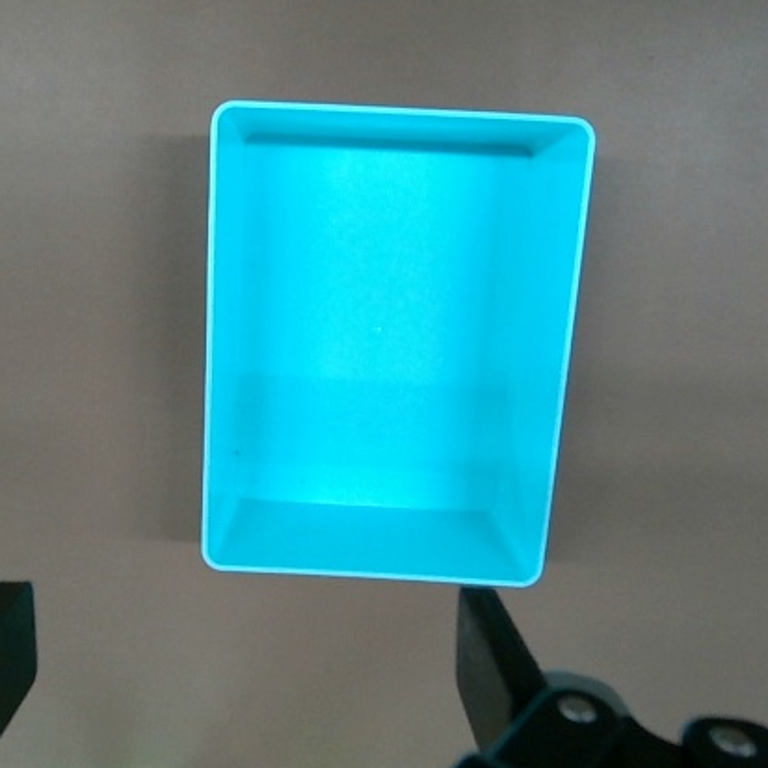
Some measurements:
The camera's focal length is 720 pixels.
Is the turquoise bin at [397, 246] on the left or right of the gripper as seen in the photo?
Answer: Right
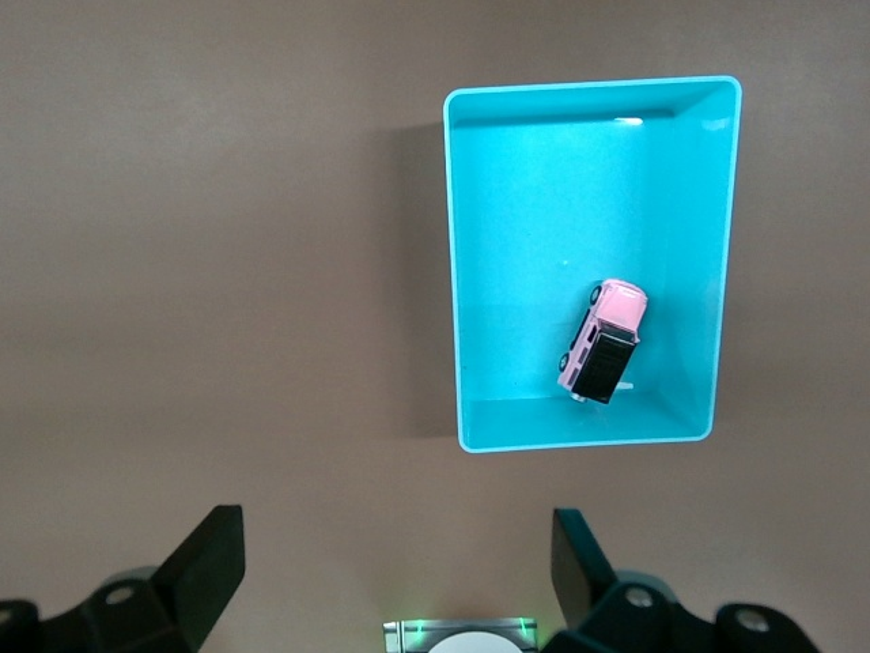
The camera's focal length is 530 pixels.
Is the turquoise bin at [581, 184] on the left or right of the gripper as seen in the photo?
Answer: Right
